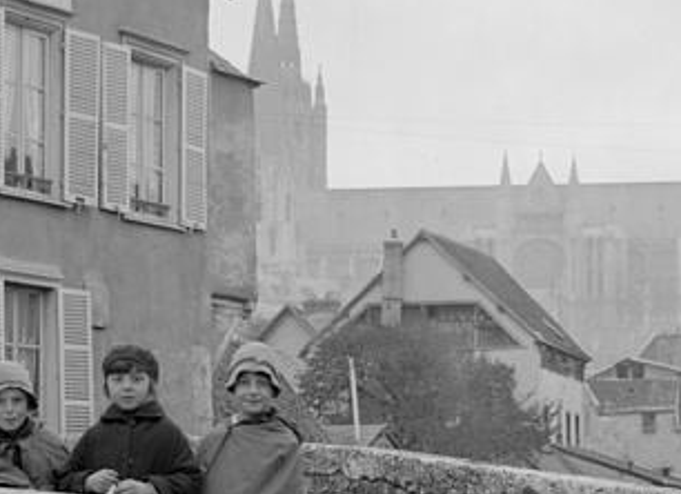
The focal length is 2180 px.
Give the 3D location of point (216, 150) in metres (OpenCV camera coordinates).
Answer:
(-1.28, -1.00, 22.52)

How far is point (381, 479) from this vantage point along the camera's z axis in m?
10.6

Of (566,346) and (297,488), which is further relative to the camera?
(566,346)

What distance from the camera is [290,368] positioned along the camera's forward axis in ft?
192

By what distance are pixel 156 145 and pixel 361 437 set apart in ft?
90.7

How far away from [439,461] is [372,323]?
4958 centimetres

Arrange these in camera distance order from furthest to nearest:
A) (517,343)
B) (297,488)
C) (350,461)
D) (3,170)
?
1. (517,343)
2. (3,170)
3. (350,461)
4. (297,488)

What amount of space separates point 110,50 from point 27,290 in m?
2.33

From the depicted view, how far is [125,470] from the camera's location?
8208 mm

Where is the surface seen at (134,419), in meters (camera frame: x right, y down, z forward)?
(-0.78, 0.66, 8.28)

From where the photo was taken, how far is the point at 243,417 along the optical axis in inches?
325

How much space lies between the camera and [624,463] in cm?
5553

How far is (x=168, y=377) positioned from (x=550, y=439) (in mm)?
40207

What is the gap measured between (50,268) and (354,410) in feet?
106

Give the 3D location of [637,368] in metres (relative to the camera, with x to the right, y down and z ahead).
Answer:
(9.57, 3.90, 70.41)

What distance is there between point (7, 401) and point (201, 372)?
12.0m

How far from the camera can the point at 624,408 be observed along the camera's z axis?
66.9 metres

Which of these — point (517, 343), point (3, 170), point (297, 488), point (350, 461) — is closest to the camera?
point (297, 488)

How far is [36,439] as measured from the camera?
866 centimetres

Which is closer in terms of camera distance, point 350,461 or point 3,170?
point 350,461

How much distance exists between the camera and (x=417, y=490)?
10.5 meters

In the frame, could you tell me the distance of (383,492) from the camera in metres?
10.6

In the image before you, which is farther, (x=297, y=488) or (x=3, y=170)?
(x=3, y=170)
